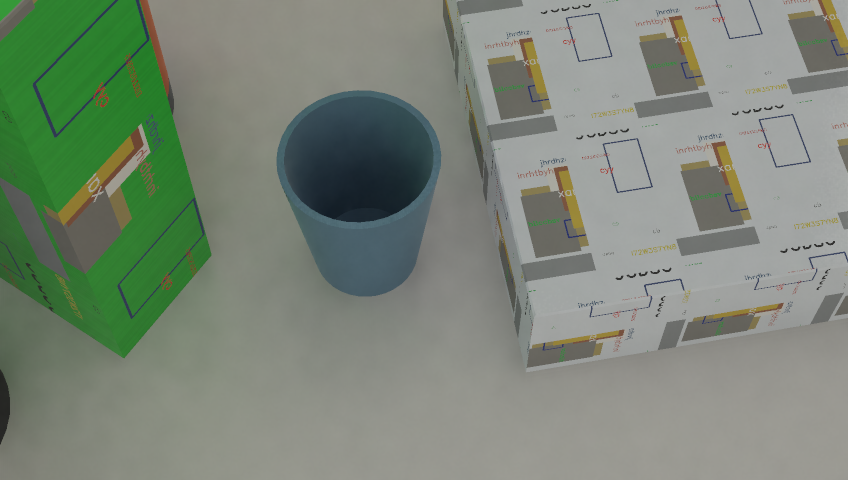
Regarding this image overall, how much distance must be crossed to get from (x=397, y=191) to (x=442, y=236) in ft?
0.10

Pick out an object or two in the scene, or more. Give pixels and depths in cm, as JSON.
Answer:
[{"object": "cup", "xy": [361, 181], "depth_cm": 61.1}]

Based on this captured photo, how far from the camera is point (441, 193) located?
634 millimetres

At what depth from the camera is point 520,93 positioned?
59.6 centimetres

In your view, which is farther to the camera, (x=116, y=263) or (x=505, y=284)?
(x=505, y=284)

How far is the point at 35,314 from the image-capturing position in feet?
1.98

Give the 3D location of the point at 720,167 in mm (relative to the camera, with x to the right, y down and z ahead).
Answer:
(123, -30, 577)

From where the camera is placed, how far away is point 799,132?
23.05 inches

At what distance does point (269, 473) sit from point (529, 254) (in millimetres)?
138

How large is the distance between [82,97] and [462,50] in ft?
0.70

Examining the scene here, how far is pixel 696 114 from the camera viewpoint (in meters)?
0.59

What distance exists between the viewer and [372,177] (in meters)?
0.61

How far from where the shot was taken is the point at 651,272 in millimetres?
553

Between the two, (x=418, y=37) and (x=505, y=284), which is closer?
(x=505, y=284)

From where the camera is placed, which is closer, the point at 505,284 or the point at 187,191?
the point at 187,191

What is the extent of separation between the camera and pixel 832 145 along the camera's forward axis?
1.910 feet

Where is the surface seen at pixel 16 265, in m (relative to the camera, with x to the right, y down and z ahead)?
(-0.169, 0.011, 0.579)

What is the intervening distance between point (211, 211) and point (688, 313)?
0.713ft
